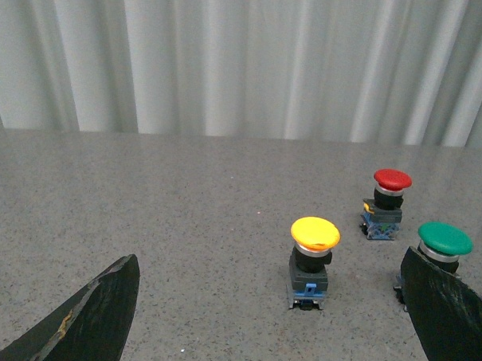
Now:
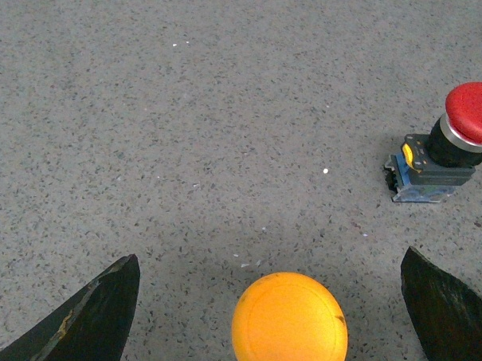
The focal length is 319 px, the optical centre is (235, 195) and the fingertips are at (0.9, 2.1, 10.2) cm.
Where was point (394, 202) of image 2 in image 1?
[368, 239]
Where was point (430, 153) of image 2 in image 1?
[376, 205]
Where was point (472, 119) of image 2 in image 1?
[388, 180]
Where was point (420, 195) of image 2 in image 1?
[381, 233]
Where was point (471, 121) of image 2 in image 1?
[387, 181]
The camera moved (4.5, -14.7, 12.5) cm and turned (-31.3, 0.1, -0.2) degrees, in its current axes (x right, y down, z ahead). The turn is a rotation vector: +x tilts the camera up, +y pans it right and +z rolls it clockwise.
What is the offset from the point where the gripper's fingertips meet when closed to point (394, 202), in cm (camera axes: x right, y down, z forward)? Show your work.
In image 1: (368, 239)
Lens distortion: small
Corrected for the turn = (368, 239) rotated by (31.3, -0.1, 0.2) degrees = (378, 57)
Shift in y = 57 - 202 = -145 px
Pixels from centre = 57 - 195 = -138 px
Depth = (focal length * move down - pixels from centre * move ahead) / shift = (319 * (-14.7) - (-138) * 12.5) / (-145) = (-4689.3 - (-1725)) / (-145) = -2964.3 / (-145) = 20.4 cm
Right of the camera = (x - centre x) * depth / focal length = (394 - 235) * 20.4 / 319 = 10.2 cm
Down from the camera = (y - centre y) * depth / focal length = (202 - 195) * 20.4 / 319 = 0.4 cm
Offset = (right, down, depth) - fingertips = (10.2, 0.4, 20.4) - (0.9, 2.1, 10.2) = (9.3, -1.7, 10.2) cm
If I closed now, would that point be between the fingertips? no
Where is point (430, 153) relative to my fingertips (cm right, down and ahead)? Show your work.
In image 1: (376, 205)
Lens distortion: small
Corrected for the turn = (376, 205) rotated by (31.3, -0.1, 0.2) degrees = (396, 15)
Shift in y = 15 - 153 = -138 px
Pixels from centre = 15 - 195 = -180 px
Depth = (focal length * move down - pixels from centre * move ahead) / shift = (319 * (-14.7) - (-180) * 12.5) / (-138) = (-4689.3 - (-2250)) / (-138) = -2439.3 / (-138) = 17.7 cm
Right of the camera = (x - centre x) * depth / focal length = (430 - 235) * 17.7 / 319 = 10.8 cm
Down from the camera = (y - centre y) * depth / focal length = (153 - 195) * 17.7 / 319 = -2.3 cm
Offset = (right, down, depth) - fingertips = (10.8, -2.3, 17.7) - (0.9, 2.1, 10.2) = (9.9, -4.4, 7.5) cm
If I closed now, would that point be between the fingertips? no
